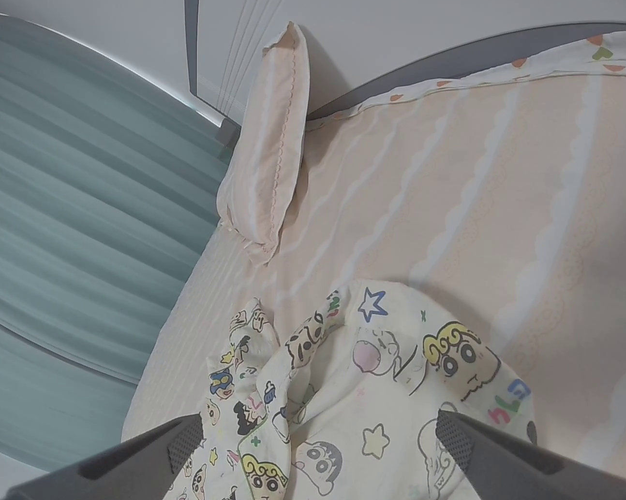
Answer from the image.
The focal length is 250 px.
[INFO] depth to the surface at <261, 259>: 0.4 m
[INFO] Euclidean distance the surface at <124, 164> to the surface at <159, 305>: 0.9 m
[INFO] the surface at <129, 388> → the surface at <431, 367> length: 2.0 m
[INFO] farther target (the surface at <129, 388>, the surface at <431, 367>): the surface at <129, 388>
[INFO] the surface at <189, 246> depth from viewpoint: 1.5 m
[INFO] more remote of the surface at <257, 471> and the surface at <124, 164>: the surface at <124, 164>
